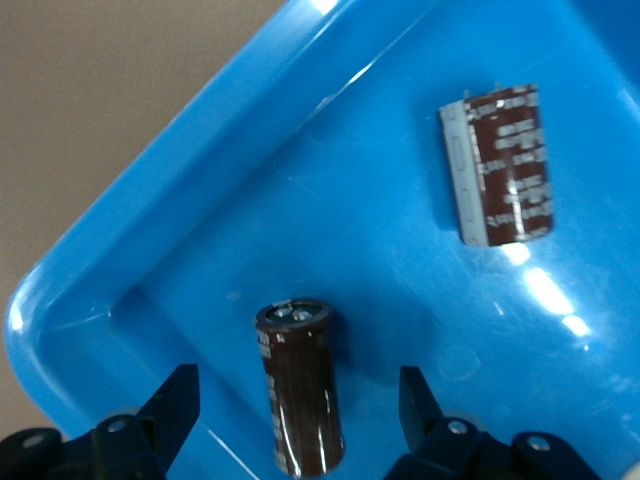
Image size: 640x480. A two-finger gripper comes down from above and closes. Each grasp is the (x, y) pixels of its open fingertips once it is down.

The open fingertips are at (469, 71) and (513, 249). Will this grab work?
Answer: Yes

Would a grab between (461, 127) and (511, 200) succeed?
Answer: No

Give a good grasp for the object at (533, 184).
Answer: [[413, 184], [557, 149]]

